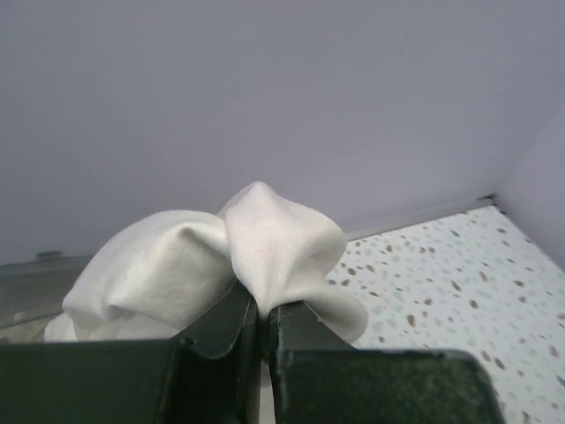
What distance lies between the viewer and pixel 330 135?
1.770ft

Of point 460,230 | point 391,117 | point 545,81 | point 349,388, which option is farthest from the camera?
point 460,230

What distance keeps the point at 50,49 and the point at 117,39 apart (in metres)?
0.062

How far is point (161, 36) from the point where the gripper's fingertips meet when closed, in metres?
0.319

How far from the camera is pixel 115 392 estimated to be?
0.030 metres

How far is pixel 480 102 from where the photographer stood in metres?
0.622

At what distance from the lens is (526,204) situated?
848 mm

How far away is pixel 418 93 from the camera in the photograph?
548 mm

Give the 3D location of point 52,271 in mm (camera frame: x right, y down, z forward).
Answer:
(-362, 87, 523)

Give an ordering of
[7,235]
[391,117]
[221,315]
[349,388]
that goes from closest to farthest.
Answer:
[349,388] < [221,315] < [7,235] < [391,117]

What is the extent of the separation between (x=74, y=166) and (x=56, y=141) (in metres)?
0.038

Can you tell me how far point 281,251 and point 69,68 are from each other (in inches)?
14.04

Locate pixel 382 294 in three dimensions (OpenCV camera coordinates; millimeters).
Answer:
(180, 152, 654)

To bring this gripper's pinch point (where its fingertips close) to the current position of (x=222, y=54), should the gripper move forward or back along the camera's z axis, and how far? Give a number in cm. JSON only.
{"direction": "forward", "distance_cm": 24.2}

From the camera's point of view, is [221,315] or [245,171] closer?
[221,315]

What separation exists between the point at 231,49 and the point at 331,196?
0.335 metres

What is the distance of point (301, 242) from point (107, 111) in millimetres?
367

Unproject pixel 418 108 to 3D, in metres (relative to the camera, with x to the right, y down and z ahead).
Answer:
(0.218, -0.178, 0.572)

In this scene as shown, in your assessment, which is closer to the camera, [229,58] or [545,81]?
[229,58]

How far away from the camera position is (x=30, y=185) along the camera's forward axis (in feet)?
1.363

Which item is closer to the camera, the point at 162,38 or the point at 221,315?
the point at 221,315

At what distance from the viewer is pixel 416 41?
0.478 metres

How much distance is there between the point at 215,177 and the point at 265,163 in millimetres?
78

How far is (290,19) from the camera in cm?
39.2

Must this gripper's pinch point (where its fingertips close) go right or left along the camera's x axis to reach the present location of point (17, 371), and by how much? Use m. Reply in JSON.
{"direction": "left", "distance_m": 0.017}

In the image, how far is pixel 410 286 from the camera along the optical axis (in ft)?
2.206

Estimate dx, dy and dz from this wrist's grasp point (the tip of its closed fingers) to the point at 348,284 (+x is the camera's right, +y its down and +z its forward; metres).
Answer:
(0.123, 0.110, 0.512)
